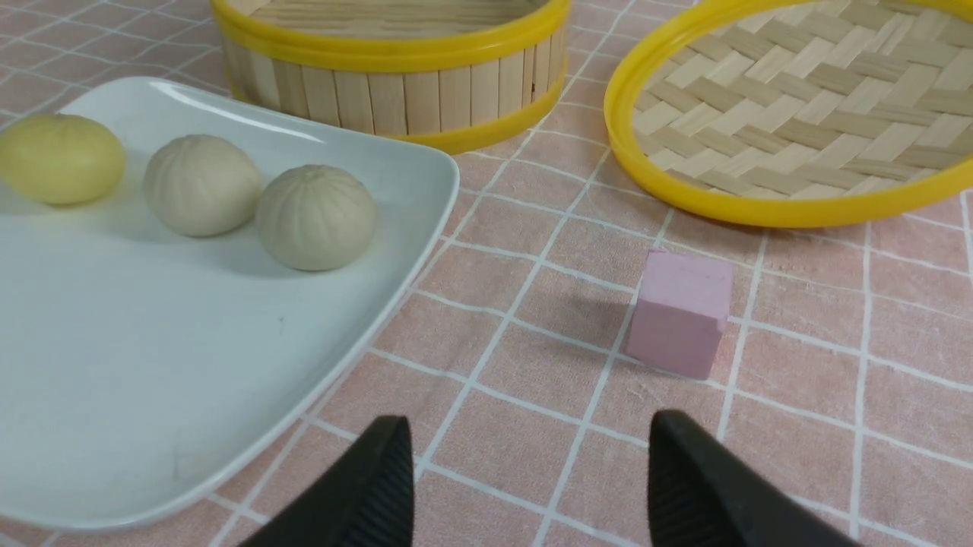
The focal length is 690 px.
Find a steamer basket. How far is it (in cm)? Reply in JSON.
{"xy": [434, 73], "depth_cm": 37.0}
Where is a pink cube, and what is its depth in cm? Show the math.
Pixel: (680, 316)
Endpoints: (667, 370), (695, 257)
Size in the image = sqrt((695 - 667)^2 + (370 - 257)^2) = 116 px
Real size: about 4.8 cm
Distance = focal length * real size / size in the image = 690 * 4.8 / 116 = 28.6 cm
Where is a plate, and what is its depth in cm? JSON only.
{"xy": [177, 343], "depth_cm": 28.7}
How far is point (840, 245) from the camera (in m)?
0.351
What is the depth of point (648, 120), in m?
0.423
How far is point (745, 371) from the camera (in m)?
0.287
